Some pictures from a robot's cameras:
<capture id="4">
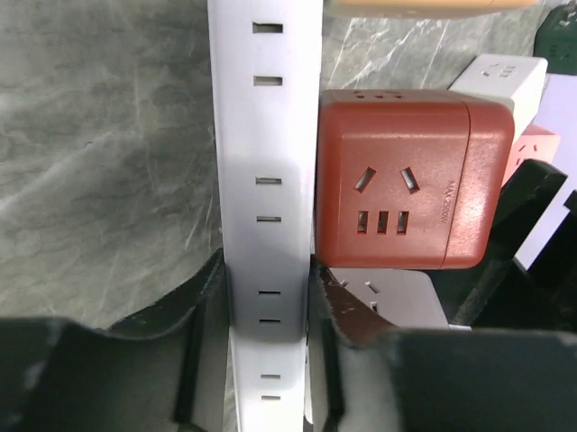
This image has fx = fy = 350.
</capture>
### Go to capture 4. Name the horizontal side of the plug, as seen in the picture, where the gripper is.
left

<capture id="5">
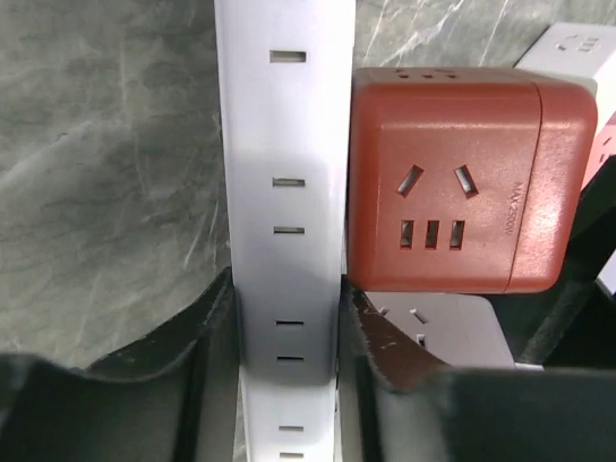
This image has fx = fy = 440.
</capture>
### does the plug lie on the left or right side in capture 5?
right

